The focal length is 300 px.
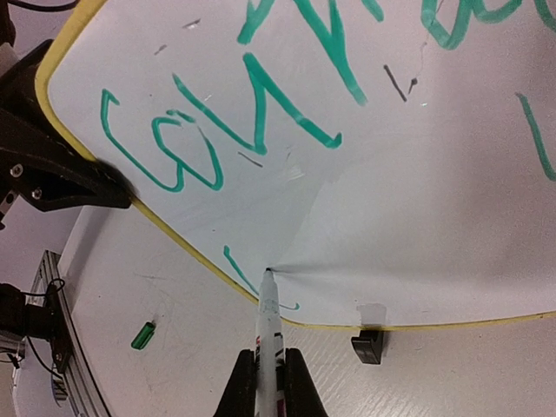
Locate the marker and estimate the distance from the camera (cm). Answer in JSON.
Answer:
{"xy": [270, 334], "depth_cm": 10.0}

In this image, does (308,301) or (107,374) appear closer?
(308,301)

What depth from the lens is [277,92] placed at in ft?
0.216

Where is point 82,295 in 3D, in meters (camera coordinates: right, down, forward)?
(-0.335, 0.152, 0.441)

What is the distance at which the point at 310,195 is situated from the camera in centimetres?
9.2

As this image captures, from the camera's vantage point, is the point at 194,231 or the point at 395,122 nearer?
the point at 395,122

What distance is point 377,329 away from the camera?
0.176 meters

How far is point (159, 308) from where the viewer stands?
1.041 feet

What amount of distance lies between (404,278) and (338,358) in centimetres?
11.2

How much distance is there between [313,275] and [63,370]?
1.691 ft

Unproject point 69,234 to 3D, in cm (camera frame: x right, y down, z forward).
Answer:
(-47.0, 5.7, 58.4)

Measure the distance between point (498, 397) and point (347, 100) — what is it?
0.667 ft

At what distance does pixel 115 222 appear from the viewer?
0.448 meters

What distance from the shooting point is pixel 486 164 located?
0.209ft

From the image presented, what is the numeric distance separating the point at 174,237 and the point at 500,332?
20.6 centimetres

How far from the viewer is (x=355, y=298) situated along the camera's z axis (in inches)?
5.70

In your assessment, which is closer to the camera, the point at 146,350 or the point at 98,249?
the point at 146,350

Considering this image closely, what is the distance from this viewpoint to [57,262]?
559 millimetres
